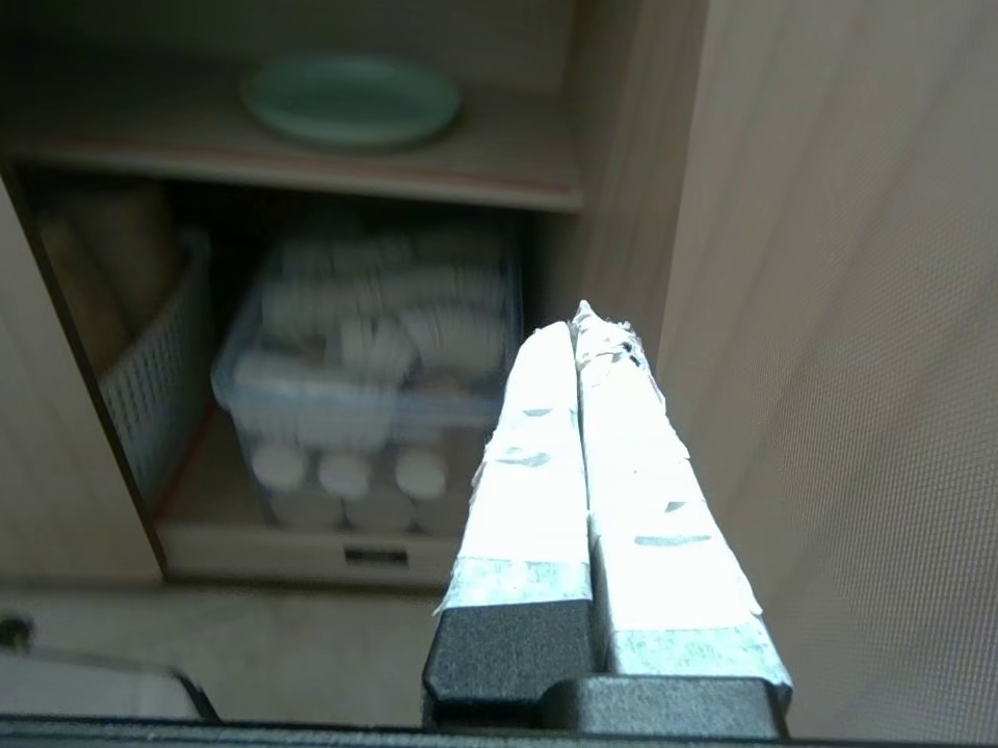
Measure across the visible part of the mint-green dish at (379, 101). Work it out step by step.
Actual size ≈ 19.5 cm
Endpoints: (243, 101), (460, 101)
Size in pixels = 460 - 243 = 217 px
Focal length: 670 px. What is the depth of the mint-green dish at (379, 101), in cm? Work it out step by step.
Distance = focal length × actual size / size in pixels = 670 × 19.5 / 217 = 60.2 cm
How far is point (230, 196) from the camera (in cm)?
86.8
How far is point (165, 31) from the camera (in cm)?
70.0
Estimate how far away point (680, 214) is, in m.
0.333
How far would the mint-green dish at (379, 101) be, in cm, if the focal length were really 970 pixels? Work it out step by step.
Distance = focal length × actual size / size in pixels = 970 × 19.5 / 217 = 87.2 cm
